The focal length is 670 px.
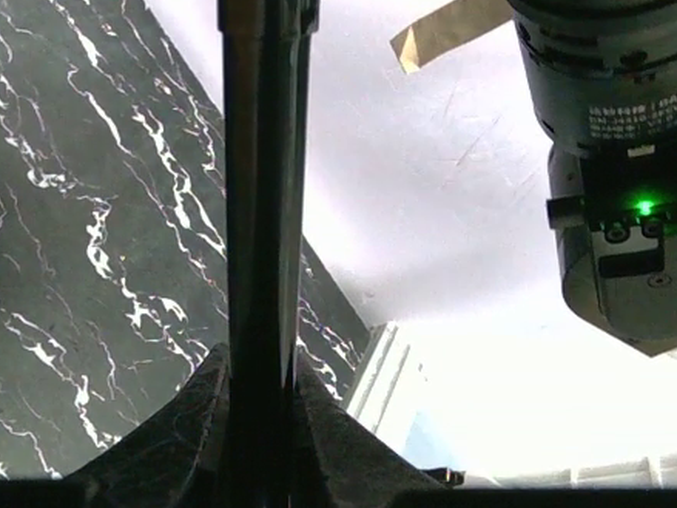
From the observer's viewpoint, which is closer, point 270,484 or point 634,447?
point 270,484

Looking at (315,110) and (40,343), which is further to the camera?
(315,110)

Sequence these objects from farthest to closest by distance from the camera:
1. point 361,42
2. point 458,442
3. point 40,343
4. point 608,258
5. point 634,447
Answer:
point 458,442
point 634,447
point 361,42
point 40,343
point 608,258

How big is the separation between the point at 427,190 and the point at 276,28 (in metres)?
0.620

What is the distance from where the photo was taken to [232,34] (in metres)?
0.071

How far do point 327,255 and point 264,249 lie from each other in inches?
25.83

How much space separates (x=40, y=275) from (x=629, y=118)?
37.8cm

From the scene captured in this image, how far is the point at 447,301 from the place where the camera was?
0.748 meters

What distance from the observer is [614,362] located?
73.1 cm

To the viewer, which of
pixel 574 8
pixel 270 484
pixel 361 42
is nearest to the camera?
pixel 270 484

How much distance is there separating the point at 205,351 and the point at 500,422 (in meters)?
0.429

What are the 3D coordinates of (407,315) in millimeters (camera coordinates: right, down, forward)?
(77, 71, 770)

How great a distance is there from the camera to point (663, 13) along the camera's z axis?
0.160 meters

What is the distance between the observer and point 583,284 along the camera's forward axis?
237 mm

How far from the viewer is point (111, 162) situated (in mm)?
530

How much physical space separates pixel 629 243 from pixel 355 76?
1.536 ft

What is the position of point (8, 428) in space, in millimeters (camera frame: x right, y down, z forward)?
(-201, 106, 382)

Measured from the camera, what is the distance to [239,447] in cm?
9.7

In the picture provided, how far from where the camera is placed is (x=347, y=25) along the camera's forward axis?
62.1cm

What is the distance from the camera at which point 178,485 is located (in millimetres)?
73

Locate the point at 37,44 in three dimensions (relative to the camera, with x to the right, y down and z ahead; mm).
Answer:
(-238, -166, 509)

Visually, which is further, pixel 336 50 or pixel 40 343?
pixel 336 50

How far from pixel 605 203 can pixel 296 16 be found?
0.536 feet
